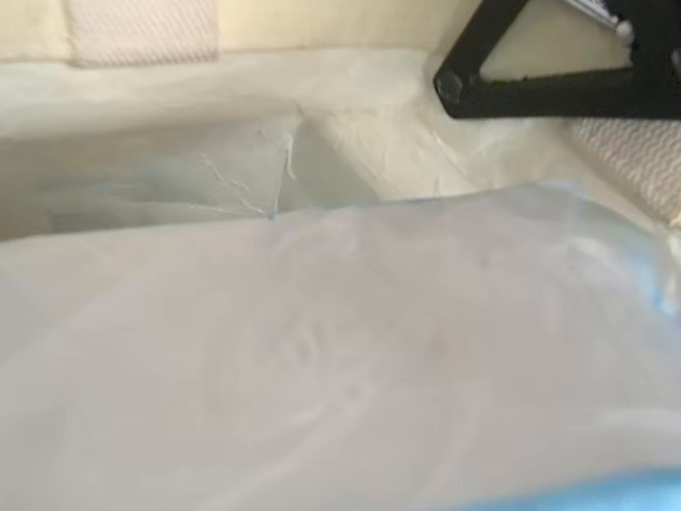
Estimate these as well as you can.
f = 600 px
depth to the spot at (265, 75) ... 7.1 in
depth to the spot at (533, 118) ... 7.3 in
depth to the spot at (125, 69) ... 6.0 in
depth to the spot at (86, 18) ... 5.4 in
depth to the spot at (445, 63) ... 7.4 in
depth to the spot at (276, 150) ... 8.6 in
